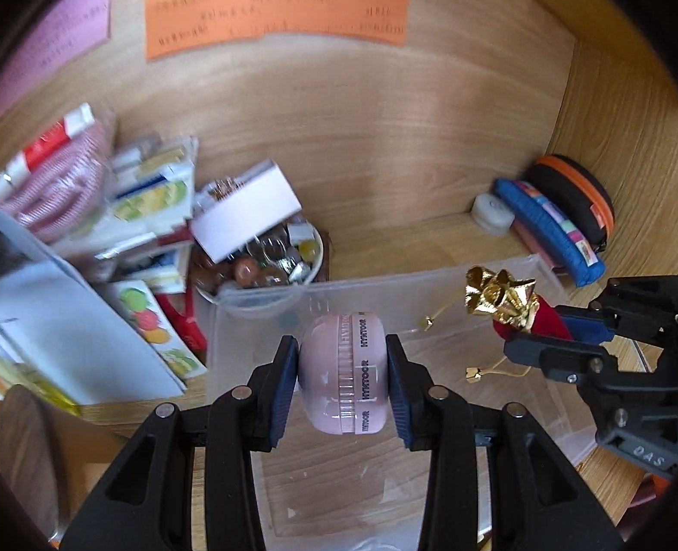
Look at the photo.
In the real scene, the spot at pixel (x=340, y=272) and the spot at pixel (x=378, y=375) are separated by 17.5 centimeters, point to point.
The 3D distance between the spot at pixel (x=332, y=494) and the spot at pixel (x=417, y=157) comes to 31.7 centimeters.
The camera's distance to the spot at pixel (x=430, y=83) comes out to 19.7 centimeters.
